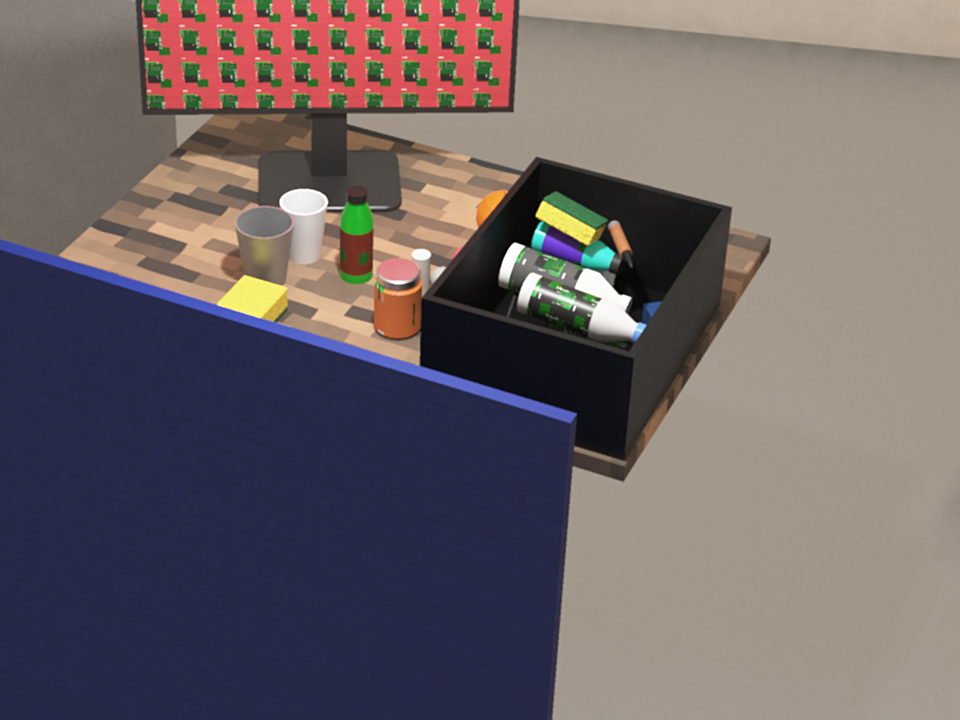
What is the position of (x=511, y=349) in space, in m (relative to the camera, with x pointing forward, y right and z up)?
(2.946, 0.041, 0.014)

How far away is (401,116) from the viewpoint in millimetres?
5126

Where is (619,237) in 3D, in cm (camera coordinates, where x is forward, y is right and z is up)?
(317.8, 19.8, 17.4)

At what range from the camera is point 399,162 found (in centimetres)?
355.4

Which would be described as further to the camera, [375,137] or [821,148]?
[821,148]

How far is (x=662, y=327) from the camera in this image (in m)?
2.971

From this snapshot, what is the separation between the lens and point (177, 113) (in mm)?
3396

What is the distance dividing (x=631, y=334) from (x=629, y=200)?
304 millimetres

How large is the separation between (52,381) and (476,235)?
0.608 meters

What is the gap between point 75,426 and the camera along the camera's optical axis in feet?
9.802

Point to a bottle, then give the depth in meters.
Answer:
[576,250], 3.172 meters

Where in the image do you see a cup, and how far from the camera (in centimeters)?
[265, 242], 319.2 centimeters

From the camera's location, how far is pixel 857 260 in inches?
185.83

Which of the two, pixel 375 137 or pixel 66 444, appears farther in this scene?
pixel 375 137

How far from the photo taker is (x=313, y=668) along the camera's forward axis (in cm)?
305.2

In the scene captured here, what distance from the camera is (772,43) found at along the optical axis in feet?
17.959

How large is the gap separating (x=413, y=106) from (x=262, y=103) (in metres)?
0.229

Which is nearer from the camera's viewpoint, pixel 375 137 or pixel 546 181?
pixel 546 181

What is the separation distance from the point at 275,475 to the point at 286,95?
2.469 ft
